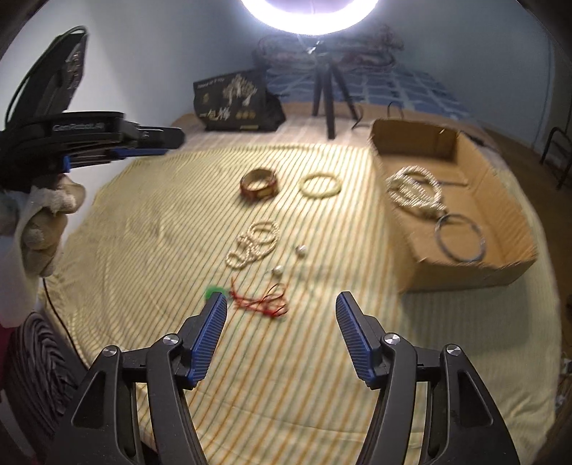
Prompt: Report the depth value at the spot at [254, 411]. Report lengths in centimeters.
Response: 14.4cm

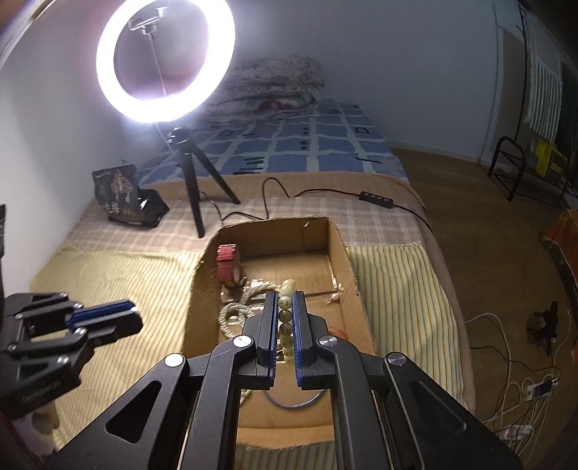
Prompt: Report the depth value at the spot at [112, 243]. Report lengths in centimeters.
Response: 40.4cm

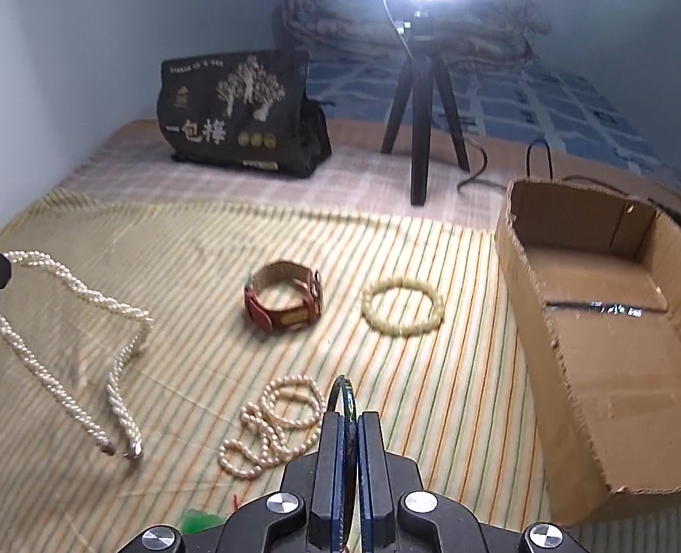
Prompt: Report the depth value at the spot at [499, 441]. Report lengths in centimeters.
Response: 20.3cm

